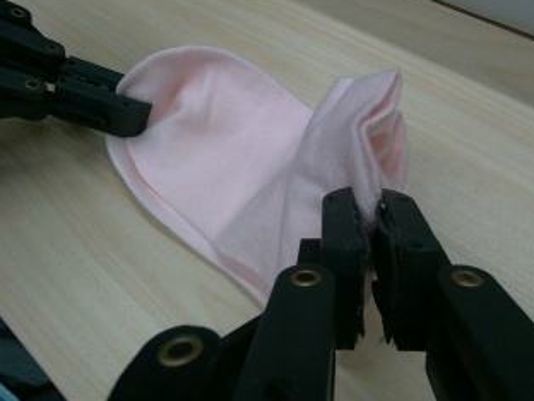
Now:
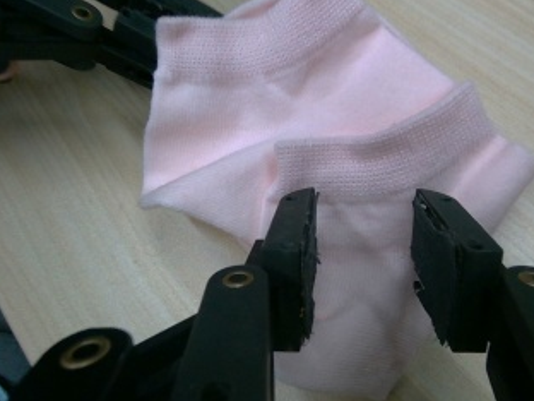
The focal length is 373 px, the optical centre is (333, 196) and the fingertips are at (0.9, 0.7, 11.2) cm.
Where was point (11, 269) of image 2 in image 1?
[10, 290]
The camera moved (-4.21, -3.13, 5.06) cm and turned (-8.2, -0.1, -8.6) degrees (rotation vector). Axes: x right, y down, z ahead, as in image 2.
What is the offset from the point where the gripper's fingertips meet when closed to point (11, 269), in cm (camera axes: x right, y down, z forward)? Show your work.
In image 1: (10, 290)
Lens distortion: small
Corrected for the turn = (10, 290) rotated by (8.2, 0.1, 8.6) degrees = (10, 187)
Disparity in y = 187 - 269 = -82 px
Pixels from centre = 187 - 196 = -9 px
Depth = (focal length · move down - pixels from centre · move ahead) / disparity = (373 · (-3.13) - (-9) · 5.06) / (-82) = (-1167.49 - (-45.54)) / (-82) = -1121.95 / (-82) = 13.7 cm
Right of the camera = (x - centre x) · depth / focal length = (11 - 333) · 13.7 / 373 = -11.8 cm
Down from the camera = (y - centre y) · depth / focal length = (269 - 196) · 13.7 / 373 = 2.7 cm
From the fingertips = (right, down, depth) - fingertips = (-11.8, 2.7, 13.7) - (0.9, 0.7, 11.2) = (-12.7, 2.0, 2.5) cm
Between the fingers? no
